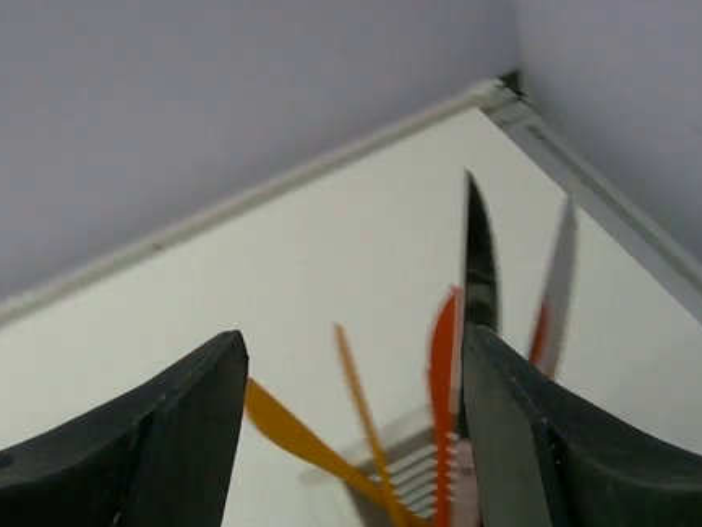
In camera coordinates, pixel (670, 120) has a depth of 48.4 cm.
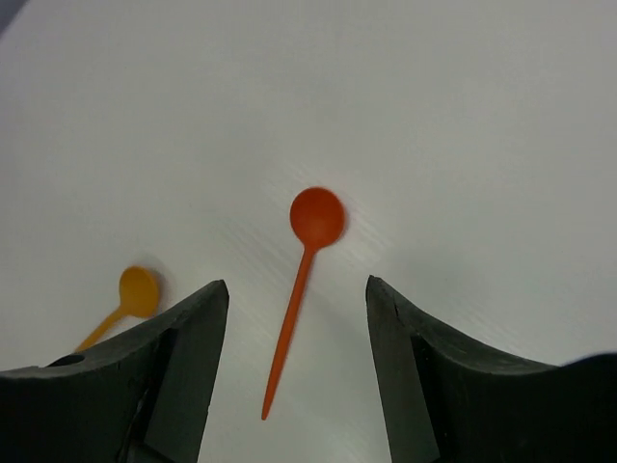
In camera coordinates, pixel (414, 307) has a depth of 10.7 cm.
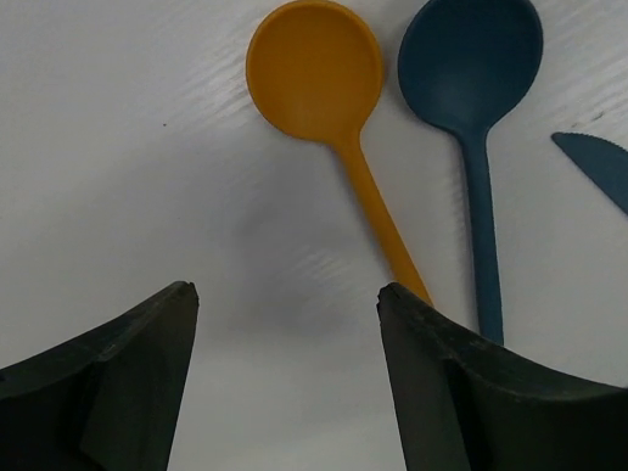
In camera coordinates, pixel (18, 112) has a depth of 17.5 cm.
